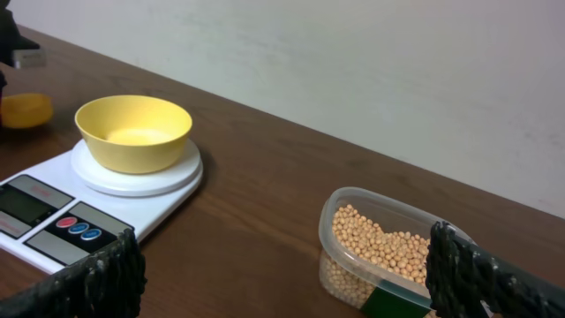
how far the white scale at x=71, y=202 from gripper fingers
Give it in metres. A rough figure will do.
Answer: Around 0.28 m, I'd say.
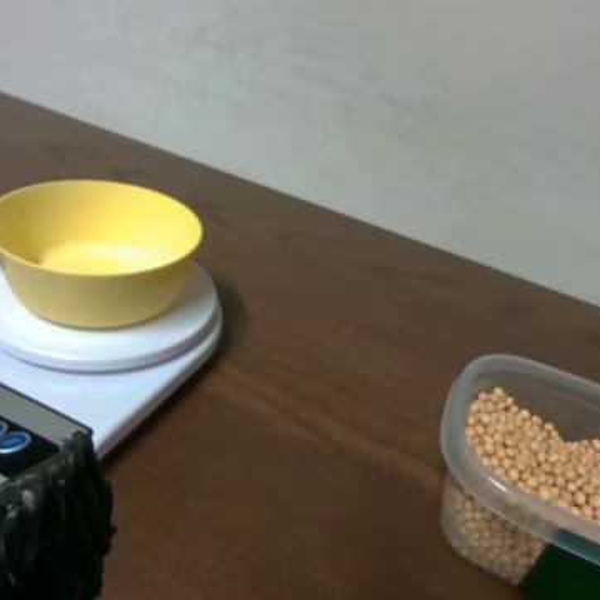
how far the pale yellow bowl at x=95, y=240 from gripper fingers
Give it in metres. A rough figure will do.
Answer: Around 0.33 m, I'd say.
